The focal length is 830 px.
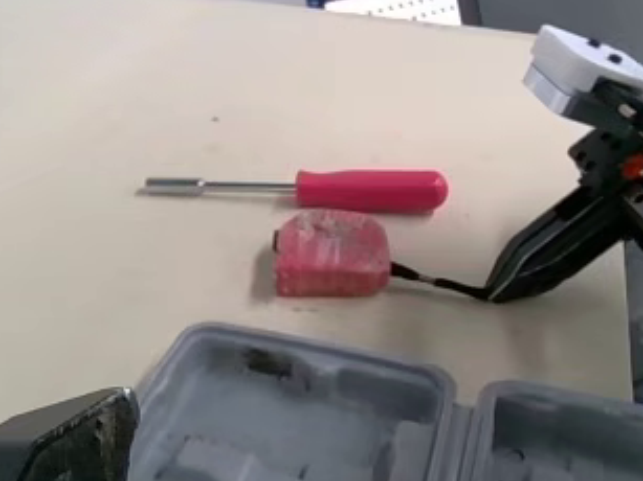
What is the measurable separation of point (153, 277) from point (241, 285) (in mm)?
44

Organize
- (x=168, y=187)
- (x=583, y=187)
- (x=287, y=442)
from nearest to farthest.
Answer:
(x=287, y=442) < (x=583, y=187) < (x=168, y=187)

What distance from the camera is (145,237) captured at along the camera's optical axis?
0.435 m

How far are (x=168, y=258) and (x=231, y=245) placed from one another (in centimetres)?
3.3

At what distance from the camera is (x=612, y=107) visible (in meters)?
0.334

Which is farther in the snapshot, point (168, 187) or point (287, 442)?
point (168, 187)

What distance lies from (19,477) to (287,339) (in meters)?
0.270

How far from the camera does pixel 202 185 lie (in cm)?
47.8

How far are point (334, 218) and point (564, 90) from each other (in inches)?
5.29

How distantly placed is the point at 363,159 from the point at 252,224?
98 mm

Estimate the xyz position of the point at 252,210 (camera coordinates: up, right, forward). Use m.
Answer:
(0.016, -0.037, 0.459)

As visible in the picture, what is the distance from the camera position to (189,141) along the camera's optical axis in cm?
52.6

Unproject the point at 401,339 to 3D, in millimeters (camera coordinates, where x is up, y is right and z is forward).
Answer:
(-45, 36, 368)

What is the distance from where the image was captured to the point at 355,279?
389 mm

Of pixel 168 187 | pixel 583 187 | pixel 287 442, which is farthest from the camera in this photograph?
pixel 168 187

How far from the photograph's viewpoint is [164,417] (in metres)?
0.312

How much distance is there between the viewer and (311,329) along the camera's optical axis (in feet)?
1.223

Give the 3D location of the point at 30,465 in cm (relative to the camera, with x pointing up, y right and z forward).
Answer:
(-2.0, -2.5, 7.0)

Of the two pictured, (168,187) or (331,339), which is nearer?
(331,339)

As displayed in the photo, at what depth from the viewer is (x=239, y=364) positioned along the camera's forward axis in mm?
340

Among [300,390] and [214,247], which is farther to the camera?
[214,247]

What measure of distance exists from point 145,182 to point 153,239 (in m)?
0.057

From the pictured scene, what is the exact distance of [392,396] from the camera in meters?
0.318
